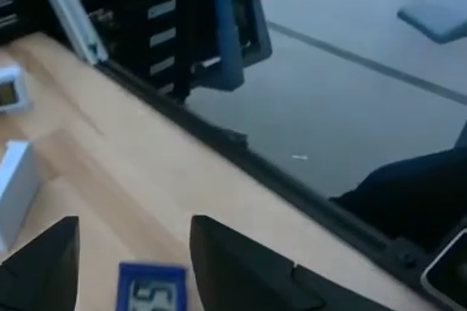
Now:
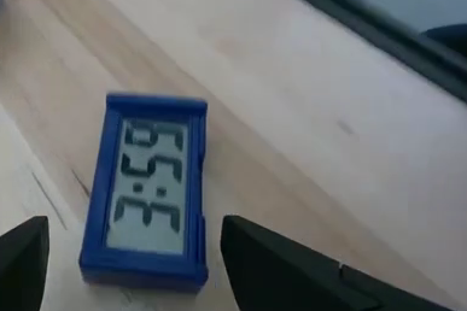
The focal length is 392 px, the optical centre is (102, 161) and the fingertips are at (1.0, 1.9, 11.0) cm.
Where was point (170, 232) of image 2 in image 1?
out of view
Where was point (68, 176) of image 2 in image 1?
out of view
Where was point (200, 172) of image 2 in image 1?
out of view
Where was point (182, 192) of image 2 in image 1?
out of view
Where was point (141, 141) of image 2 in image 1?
[144, 297]
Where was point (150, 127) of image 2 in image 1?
[149, 285]
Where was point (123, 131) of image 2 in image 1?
[131, 290]
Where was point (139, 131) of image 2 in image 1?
[142, 289]
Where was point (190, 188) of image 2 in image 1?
out of view
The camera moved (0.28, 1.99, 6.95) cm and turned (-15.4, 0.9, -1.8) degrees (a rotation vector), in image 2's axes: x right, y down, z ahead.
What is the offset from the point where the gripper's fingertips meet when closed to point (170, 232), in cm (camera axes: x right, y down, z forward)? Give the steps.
Match in image 1: out of view, so can't triangulate
Depth by eye ≈ 11.2 cm
Right of the camera = (x − centre x) × depth / focal length = (170 − 102) × 11.2 / 392 = 1.9 cm
Down from the camera = (y − centre y) × depth / focal length = (232 − 161) × 11.2 / 392 = 2.0 cm
Offset = (right, down, depth) − fingertips = (1.9, 2.0, 11.2) − (1.0, 1.9, 11.0) = (0.9, 0.1, 0.2) cm
Would the fingertips close on that exact spot? yes
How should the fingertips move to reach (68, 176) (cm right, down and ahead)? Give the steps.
Match in image 1: out of view, so can't triangulate
Depth by eye ≈ 13.8 cm
Right of the camera = (x − centre x) × depth / focal length = (68 − 102) × 13.8 / 392 = -1.2 cm
Down from the camera = (y − centre y) × depth / focal length = (176 − 161) × 13.8 / 392 = 0.5 cm
Offset = (right, down, depth) − fingertips = (-1.2, 0.5, 13.8) − (1.0, 1.9, 11.0) = (-2.2, -1.4, 2.8) cm
Would the fingertips close on that exact spot? no
